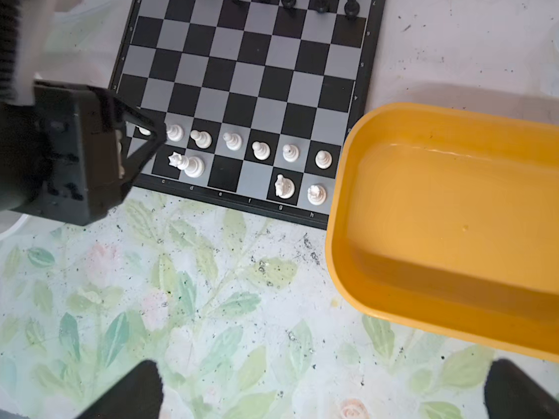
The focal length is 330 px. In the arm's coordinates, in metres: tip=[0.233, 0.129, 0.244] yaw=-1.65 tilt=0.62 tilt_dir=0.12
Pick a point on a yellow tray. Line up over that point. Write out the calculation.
Yellow tray: pixel (496, 234)
Spot straight below the gripper: (350, 286)
Offset right in the picture ≈ 0.134 m
Offset up in the picture ≈ 0.039 m
Picture right, in the arm's axes = (cos(yaw), sin(yaw)) = (cos(-1.65), sin(-1.65)) = (-0.079, -0.997)
Picture up, in the arm's axes = (-sin(yaw), cos(yaw)) = (0.997, -0.079)
Move = offset right × picture right + offset up × picture up = 0.134 × (-0.079, -0.997) + 0.039 × (0.997, -0.079) = (0.028, -0.137) m
Goal = tip + move = (0.233, 0.129) + (0.028, -0.137) = (0.261, -0.008) m
Distance to move = √(0.028² + (-0.137)²) = 0.140 m
Already lined up (within 0.02 m)? 0.140 ≥ 0.02, so no
